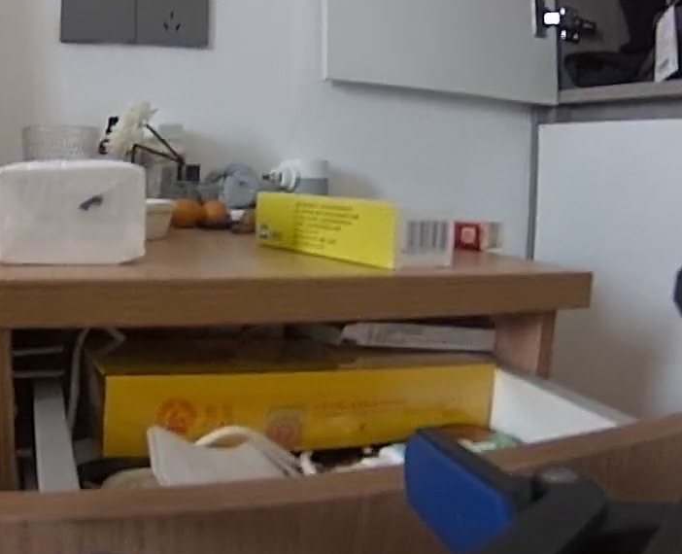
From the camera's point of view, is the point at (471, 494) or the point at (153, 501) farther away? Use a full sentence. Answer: As for the point at (153, 501) and the point at (471, 494), the farther away is the point at (153, 501).
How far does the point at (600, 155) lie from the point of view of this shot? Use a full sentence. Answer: The point at (600, 155) sits 0.880 metres from the camera.
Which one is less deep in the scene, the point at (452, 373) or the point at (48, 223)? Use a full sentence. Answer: Of the point at (48, 223) and the point at (452, 373), the one nearer the lens is the point at (48, 223).
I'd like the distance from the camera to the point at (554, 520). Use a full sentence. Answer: The distance between the lens and the point at (554, 520) is 0.088 metres.
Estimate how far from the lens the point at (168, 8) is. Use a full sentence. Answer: Relative to the camera, the point at (168, 8) sits at a depth of 0.776 metres.
